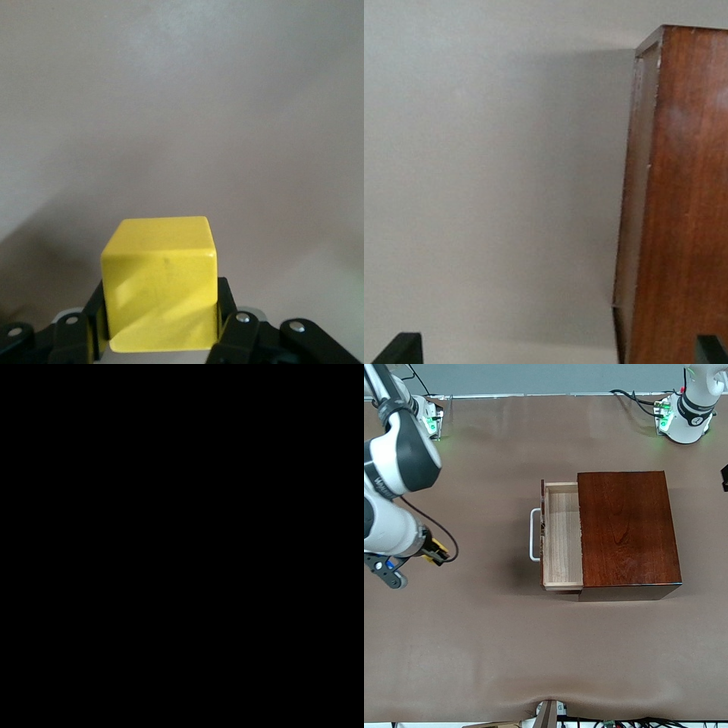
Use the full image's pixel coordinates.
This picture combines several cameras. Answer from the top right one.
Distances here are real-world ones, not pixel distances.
### Between point column 453, row 240 and point column 661, row 359, how far is it?
33.0 centimetres.

### What's the distance to point column 708, row 289 from the camera position?
39.1 centimetres.

### What's the depth to point column 403, row 248?
64.0 centimetres.

### How far apart are point column 725, row 200 and point column 403, row 248 in real space, point to point?
43.7 centimetres.

### Point column 661, row 359 is how far from the camera?
40.7 centimetres.

### Find the distance between point column 725, row 200 and the camera.
37.6 centimetres.

### How much distance separates the camera from point column 720, row 135?
36.6 centimetres.

### Estimate how far from the lens point column 453, row 240 is.
63.2 centimetres.

